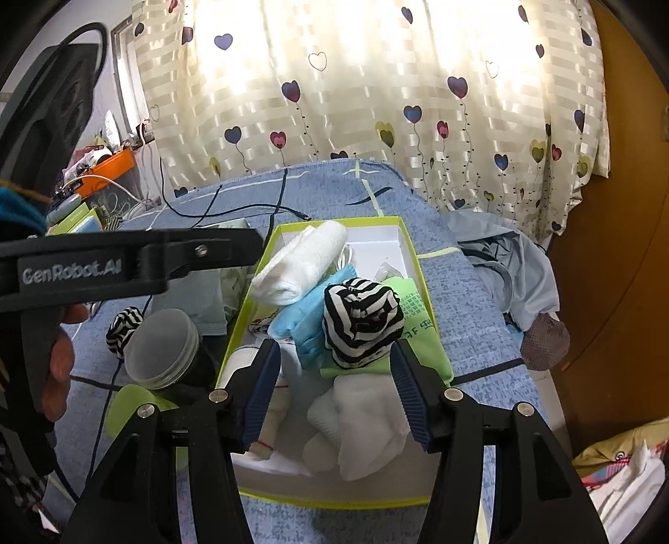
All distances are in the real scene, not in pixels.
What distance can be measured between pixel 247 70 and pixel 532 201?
3.015 feet

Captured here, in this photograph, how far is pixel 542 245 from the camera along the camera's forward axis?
0.742 metres

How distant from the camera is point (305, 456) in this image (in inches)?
5.29

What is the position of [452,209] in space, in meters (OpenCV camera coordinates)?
(0.373, -0.223, 0.722)

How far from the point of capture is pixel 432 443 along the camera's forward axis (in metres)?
0.062

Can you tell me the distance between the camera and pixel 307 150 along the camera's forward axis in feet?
2.119

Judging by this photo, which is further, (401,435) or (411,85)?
(411,85)

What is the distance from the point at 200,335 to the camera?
19.6 cm

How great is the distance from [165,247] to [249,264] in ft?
0.199

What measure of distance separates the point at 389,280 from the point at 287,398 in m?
0.120

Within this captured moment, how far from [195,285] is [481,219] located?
0.708m

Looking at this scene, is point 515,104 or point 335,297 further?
point 515,104

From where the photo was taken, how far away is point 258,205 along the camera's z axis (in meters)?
0.430

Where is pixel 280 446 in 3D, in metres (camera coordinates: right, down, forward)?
(-0.036, 0.115, 0.149)

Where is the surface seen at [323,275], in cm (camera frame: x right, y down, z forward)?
(-0.7, -0.4, 19.5)

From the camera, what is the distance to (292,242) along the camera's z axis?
0.219 metres

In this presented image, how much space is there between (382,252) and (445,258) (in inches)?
2.94

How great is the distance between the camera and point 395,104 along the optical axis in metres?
0.508

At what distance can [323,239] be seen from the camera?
0.212m

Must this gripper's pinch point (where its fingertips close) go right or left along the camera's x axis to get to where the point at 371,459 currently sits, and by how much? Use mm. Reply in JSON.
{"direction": "right", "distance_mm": 19}

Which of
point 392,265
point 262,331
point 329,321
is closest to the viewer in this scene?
point 329,321

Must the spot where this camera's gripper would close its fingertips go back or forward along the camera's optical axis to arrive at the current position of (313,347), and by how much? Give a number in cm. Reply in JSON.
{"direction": "forward", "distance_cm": 3.1}

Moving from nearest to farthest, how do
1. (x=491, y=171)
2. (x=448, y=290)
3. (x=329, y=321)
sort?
1. (x=329, y=321)
2. (x=448, y=290)
3. (x=491, y=171)

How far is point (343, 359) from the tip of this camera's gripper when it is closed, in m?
0.014

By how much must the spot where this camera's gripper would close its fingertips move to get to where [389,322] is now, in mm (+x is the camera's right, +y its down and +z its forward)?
(34, -11, 28)

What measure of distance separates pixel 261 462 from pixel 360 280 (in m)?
0.146

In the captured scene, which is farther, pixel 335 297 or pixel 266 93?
pixel 266 93
